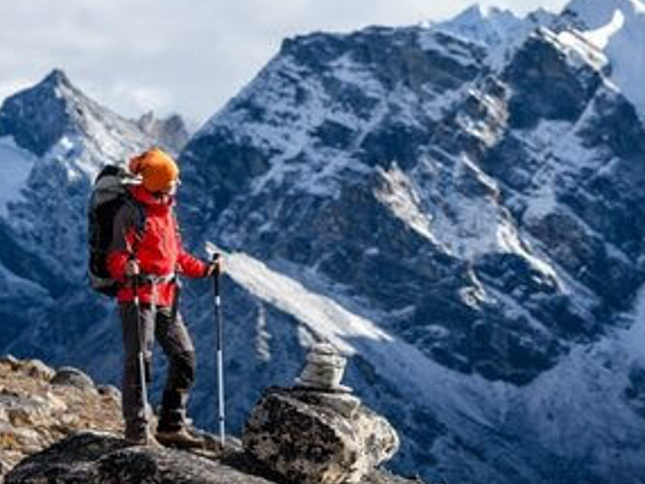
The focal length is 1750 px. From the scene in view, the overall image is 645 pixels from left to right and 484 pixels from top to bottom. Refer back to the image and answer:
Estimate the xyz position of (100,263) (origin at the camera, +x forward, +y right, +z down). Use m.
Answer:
(23.83, -3.03, 0.29)

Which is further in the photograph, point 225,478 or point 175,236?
point 175,236

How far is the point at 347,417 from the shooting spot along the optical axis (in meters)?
23.1

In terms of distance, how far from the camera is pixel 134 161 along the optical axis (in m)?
24.2

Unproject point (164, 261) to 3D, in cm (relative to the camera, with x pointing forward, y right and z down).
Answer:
(2399, -217, 26)

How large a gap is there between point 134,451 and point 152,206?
394 centimetres

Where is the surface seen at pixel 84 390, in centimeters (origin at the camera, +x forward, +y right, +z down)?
(3378, -459, 286)

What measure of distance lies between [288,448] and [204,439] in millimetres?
3506

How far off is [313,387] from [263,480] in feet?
7.06

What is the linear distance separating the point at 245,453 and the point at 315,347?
2.24m

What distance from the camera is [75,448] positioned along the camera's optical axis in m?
22.1

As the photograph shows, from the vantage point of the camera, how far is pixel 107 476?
21023mm

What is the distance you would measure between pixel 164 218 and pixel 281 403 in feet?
11.0

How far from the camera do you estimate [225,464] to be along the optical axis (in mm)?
22296

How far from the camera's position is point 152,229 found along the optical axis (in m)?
23.9

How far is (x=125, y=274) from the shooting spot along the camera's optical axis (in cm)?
2359

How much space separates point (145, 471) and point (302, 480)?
223cm

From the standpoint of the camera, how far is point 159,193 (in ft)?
78.8

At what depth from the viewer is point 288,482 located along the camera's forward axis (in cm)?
2211
